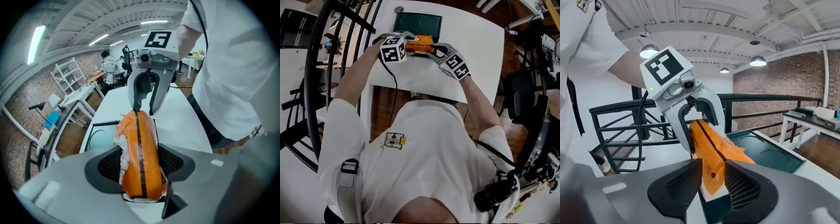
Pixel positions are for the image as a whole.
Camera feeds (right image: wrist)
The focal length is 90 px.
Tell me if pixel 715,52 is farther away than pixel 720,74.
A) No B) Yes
A
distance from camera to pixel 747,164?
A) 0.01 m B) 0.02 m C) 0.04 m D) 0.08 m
D
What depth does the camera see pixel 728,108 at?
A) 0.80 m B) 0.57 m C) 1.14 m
A
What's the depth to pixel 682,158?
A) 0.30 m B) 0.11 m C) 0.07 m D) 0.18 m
A
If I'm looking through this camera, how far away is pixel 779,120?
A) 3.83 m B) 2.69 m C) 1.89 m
B
